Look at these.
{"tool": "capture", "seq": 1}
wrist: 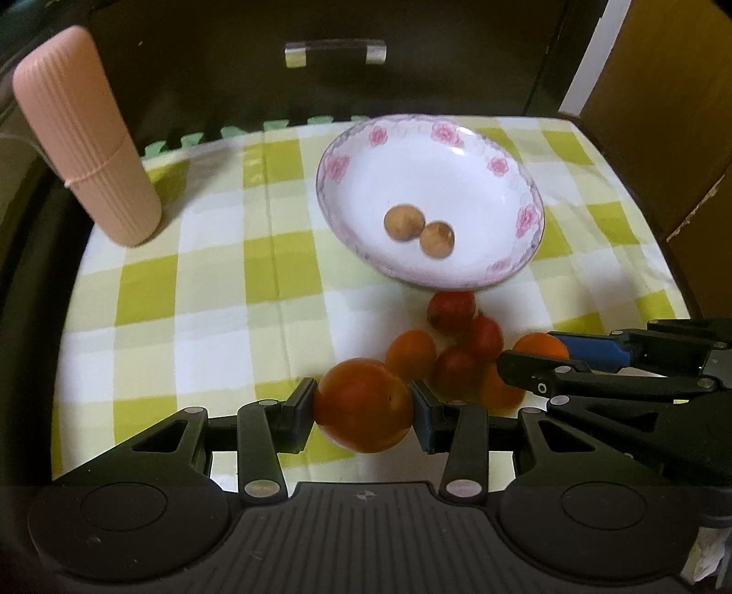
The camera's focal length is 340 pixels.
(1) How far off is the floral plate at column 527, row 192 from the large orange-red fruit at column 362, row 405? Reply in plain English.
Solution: ~234 millimetres
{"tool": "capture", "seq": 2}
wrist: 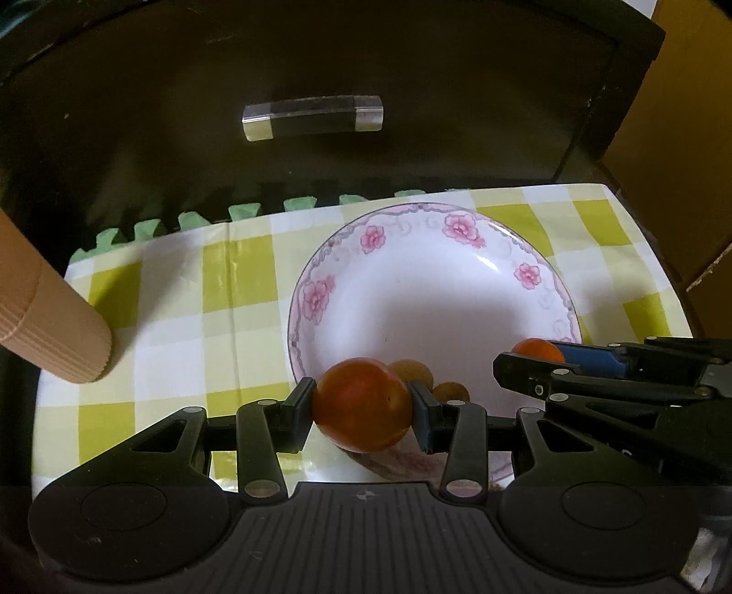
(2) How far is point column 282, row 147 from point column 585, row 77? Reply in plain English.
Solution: approx 244 millimetres
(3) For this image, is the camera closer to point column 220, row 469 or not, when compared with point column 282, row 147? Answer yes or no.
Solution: Yes
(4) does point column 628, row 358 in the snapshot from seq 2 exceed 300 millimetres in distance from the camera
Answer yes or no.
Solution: No
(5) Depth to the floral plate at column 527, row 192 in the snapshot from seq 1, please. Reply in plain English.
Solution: Looks like 254 millimetres.
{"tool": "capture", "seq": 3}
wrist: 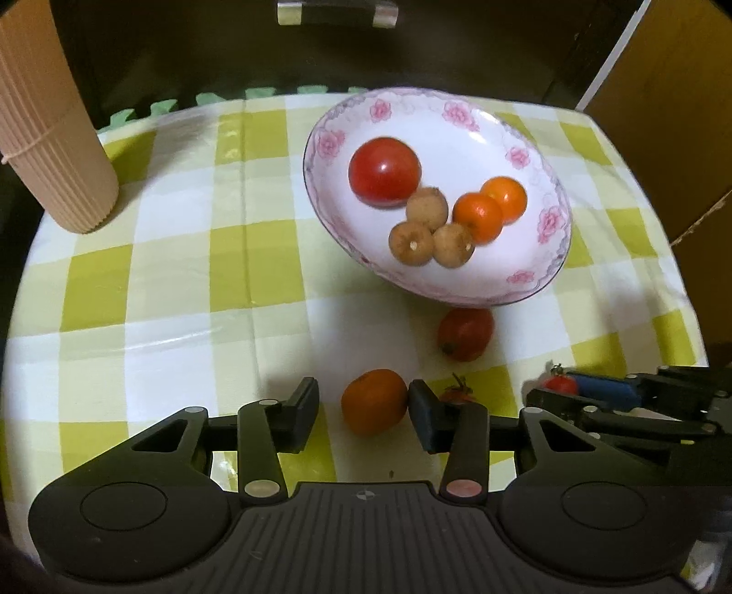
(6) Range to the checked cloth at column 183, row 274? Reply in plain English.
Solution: Maybe 182 millimetres.
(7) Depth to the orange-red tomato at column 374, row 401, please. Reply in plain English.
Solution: 139 millimetres or so.
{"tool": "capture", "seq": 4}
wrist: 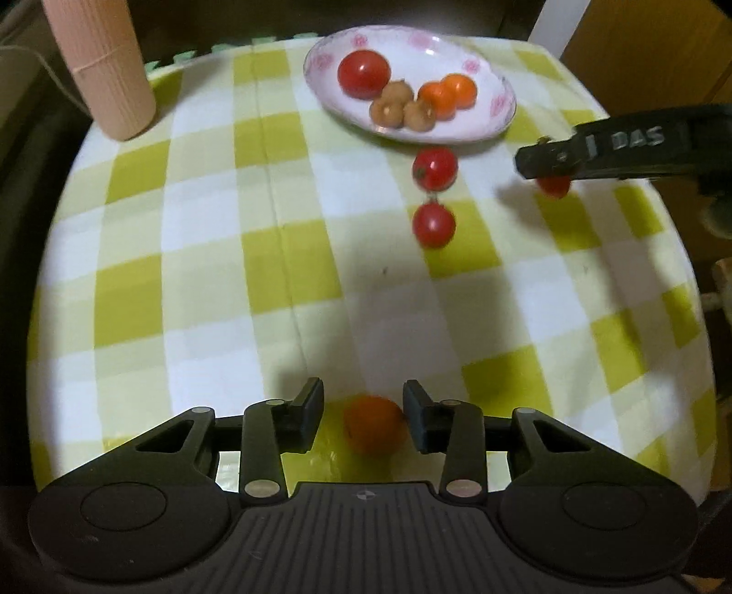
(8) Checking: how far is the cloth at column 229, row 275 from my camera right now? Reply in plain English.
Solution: Depth: 194 millimetres.
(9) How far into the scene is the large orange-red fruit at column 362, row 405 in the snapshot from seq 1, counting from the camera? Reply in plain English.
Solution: Roughly 122 millimetres from the viewpoint.
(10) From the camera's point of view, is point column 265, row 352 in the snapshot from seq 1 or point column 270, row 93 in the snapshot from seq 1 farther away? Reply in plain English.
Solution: It's point column 270, row 93 in the snapshot from seq 1.
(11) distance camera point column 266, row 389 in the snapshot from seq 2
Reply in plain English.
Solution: Approximately 199 millimetres.
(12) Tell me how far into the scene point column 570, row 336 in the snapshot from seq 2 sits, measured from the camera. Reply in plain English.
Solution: 191 millimetres from the camera.
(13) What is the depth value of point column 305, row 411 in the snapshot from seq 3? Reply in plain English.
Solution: Depth: 117 millimetres.
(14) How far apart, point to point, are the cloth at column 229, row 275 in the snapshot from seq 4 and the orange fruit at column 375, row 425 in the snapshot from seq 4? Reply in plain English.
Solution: I'd say 121 millimetres.
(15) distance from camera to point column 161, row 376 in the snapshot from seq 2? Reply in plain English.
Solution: About 195 millimetres.
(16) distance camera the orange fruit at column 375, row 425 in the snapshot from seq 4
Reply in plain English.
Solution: Estimated at 160 millimetres.
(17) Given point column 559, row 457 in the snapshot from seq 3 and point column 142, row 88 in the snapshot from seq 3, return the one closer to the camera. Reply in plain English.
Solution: Point column 559, row 457 in the snapshot from seq 3 is closer.
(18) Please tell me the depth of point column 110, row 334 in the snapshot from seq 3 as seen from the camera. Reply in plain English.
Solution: About 160 millimetres.
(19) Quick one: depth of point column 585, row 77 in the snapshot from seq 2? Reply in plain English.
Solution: Estimated at 177 millimetres.
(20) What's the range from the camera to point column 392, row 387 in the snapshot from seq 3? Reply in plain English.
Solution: Somewhere near 143 millimetres.
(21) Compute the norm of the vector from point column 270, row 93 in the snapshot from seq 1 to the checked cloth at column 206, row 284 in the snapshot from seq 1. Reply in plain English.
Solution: The distance is about 200 millimetres.
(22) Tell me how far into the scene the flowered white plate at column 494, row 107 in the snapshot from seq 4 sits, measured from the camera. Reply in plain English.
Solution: 244 millimetres, roughly.
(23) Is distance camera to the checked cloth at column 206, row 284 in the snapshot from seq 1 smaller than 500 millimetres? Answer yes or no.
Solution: Yes
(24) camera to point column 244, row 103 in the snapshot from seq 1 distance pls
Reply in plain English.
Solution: It's roughly 283 millimetres from the lens.
